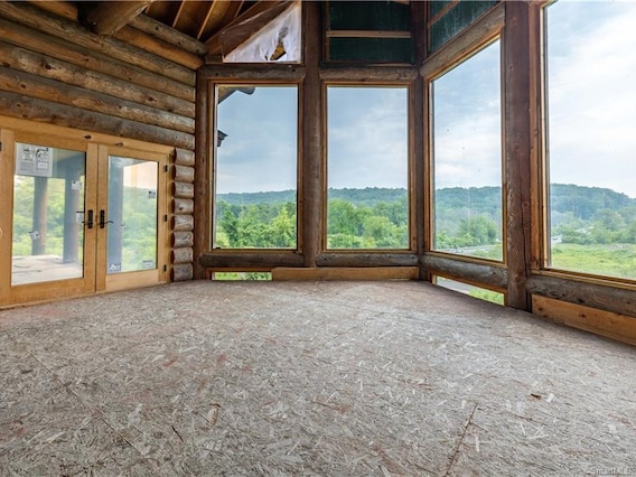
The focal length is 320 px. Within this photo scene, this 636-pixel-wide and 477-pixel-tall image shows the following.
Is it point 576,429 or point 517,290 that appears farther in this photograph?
point 517,290

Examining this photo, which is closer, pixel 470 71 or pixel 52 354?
pixel 52 354

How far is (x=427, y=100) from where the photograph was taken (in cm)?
526

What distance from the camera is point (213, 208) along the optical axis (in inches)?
219

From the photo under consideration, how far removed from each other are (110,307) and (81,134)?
7.53ft

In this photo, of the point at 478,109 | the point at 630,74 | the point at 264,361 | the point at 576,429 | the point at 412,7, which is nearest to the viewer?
the point at 576,429

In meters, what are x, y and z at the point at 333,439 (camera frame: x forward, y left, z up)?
(1.39, -0.07, -0.88)

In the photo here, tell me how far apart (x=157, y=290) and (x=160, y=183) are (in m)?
1.71

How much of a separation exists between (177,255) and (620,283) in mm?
5522

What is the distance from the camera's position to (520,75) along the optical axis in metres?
3.48

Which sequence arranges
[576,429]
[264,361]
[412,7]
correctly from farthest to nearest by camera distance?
[412,7], [264,361], [576,429]

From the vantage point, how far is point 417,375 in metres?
1.99

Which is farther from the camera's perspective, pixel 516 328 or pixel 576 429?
pixel 516 328

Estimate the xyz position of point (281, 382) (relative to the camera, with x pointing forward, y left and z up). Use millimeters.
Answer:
(1894, 215, -852)

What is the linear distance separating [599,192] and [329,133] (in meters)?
3.79

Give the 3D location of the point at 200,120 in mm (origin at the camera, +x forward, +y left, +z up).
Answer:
(5433, 1981, 2001)

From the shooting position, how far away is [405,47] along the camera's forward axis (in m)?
5.40

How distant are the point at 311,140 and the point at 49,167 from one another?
11.8 feet

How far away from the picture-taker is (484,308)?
3629mm

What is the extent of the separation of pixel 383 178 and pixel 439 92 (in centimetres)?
158

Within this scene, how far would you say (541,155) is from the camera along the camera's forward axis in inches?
133

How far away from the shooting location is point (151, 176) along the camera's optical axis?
4.96 meters

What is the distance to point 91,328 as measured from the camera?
9.38 feet
